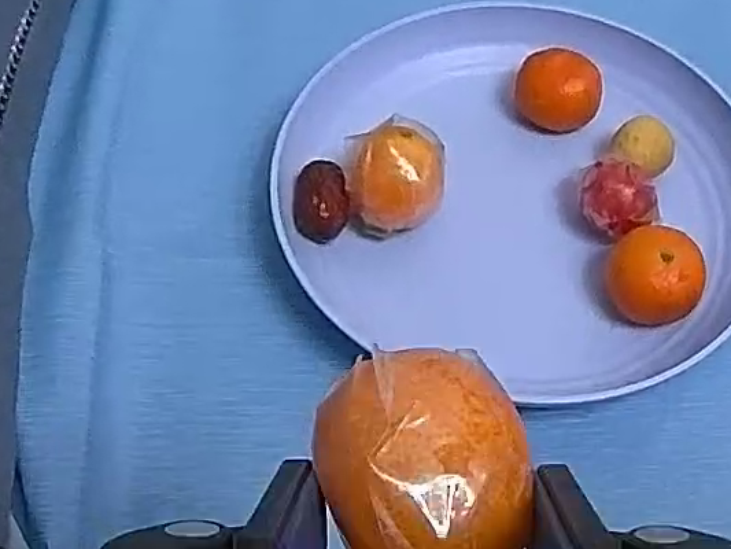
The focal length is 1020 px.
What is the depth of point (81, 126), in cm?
42.4
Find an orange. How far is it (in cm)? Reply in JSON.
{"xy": [654, 266], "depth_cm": 36.7}
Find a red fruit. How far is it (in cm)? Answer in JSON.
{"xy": [616, 192], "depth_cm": 38.9}
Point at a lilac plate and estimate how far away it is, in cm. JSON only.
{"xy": [495, 279], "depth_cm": 39.2}
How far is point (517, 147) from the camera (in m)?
0.428
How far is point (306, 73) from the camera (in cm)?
45.6
